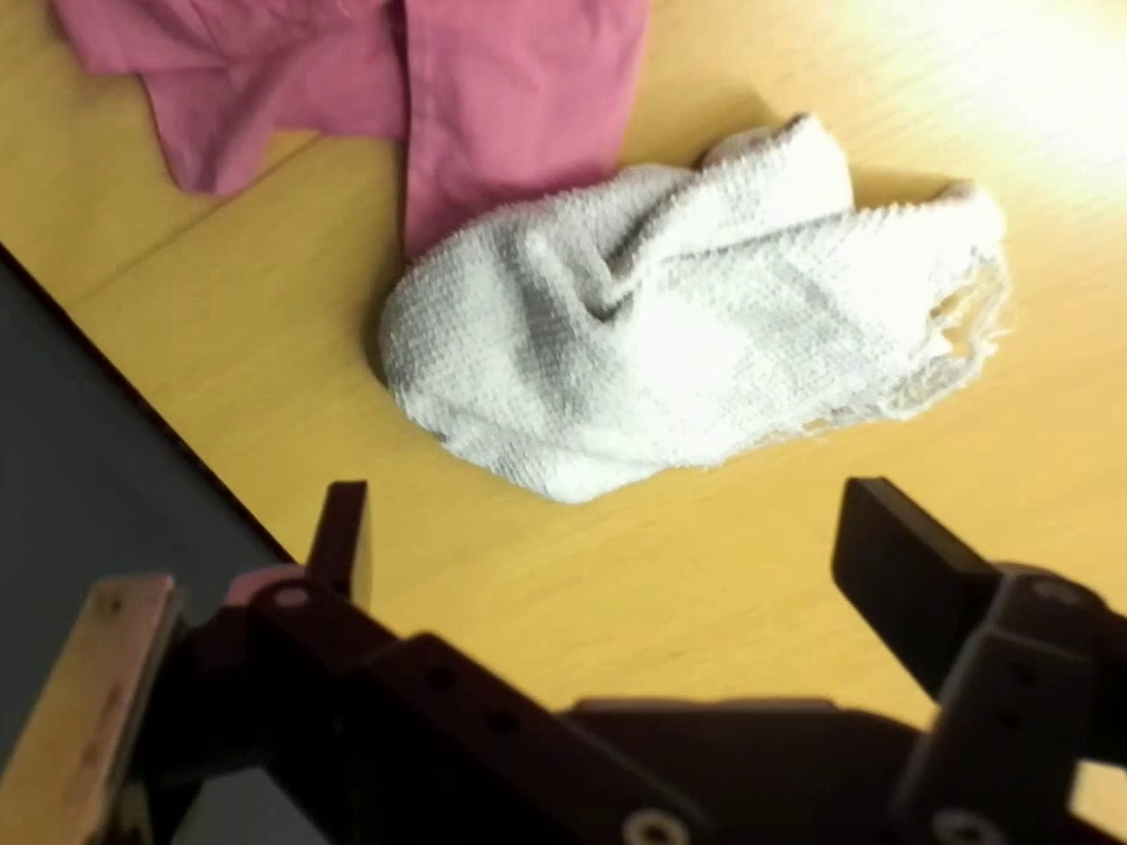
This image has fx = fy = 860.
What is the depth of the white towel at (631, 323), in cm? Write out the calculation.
True size ~ 27.6 cm
Edge pixels: (389, 386), (1003, 228)
Size in pixels = sqrt((1003 - 389)**2 + (386 - 228)**2) = 634 px
Distance from the camera = focal length * true size / size in pixels = 860 * 27.6 / 634 = 37.4 cm
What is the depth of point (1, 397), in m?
0.407
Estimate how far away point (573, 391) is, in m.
0.390
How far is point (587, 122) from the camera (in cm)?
35.9
